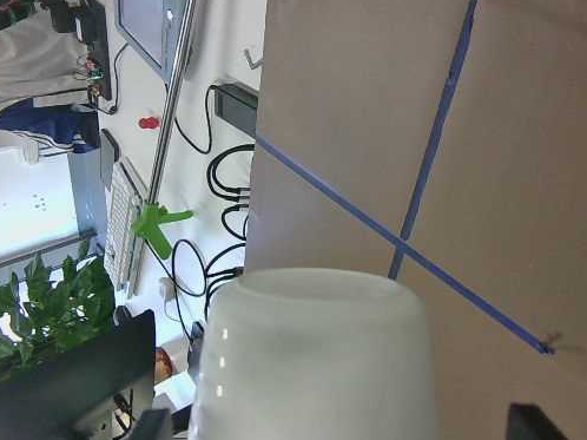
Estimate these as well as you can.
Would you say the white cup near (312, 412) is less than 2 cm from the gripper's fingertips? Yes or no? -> No
